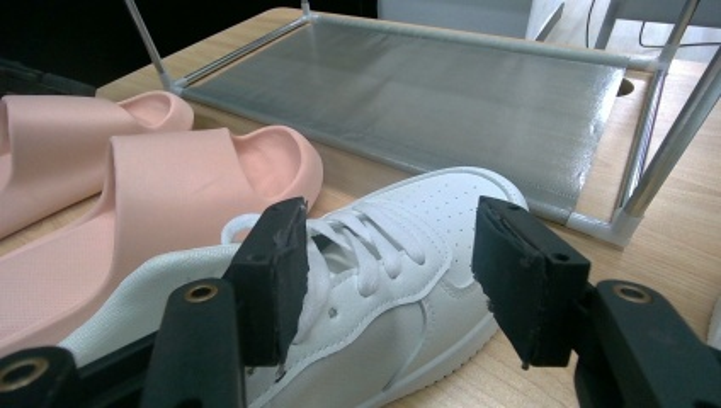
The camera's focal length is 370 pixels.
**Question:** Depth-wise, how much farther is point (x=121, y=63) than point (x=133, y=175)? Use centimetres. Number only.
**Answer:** 76.2

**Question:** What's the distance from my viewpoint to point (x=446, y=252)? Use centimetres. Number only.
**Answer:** 16.2

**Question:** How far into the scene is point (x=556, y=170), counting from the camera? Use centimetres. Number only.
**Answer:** 28.3

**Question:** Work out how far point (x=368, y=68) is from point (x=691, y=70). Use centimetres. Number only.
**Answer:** 33.1

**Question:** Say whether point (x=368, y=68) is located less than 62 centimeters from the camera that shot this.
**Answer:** Yes.

